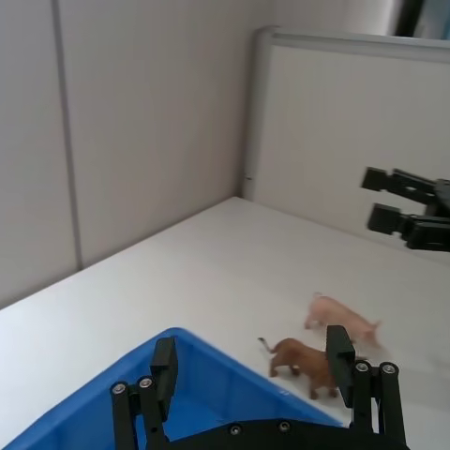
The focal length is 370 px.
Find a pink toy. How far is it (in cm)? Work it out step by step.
Position in the image: (326, 311)
Opposite edges: (309, 309), (376, 328)
Size in the image = √((376 - 309)² + (328 - 309)²) = 70 px
True size ≈ 7.9 cm
Depth = focal length · true size / size in the image = 370 · 7.9 / 70 = 41.8 cm
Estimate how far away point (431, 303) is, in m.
0.548
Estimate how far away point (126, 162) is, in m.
0.550
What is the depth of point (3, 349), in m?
0.386
